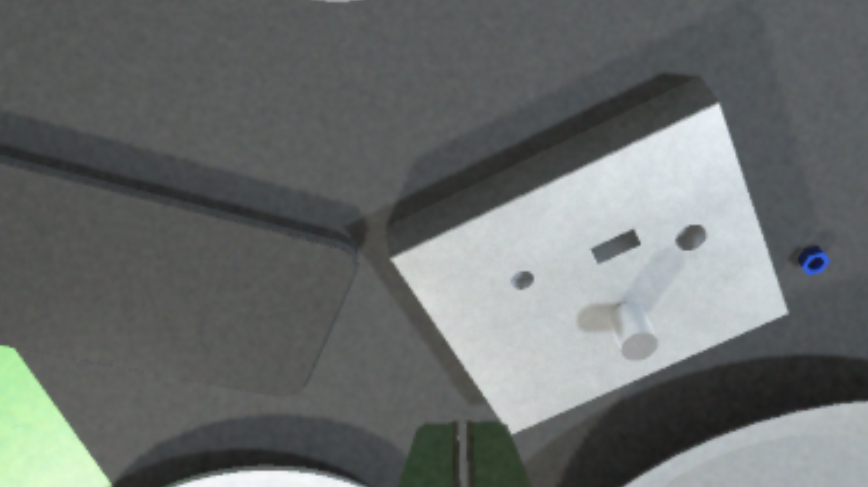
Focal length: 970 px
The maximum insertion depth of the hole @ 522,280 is 0.004 metres.
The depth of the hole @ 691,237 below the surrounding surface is 0.007 metres.
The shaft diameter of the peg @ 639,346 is 0.014 metres.
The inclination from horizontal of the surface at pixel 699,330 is 0°.
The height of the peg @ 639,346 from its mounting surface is 0.016 metres.
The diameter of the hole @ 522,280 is 0.008 metres.
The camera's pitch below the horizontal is 53°.
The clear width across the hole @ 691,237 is 0.011 metres.
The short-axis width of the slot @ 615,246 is 0.008 metres.
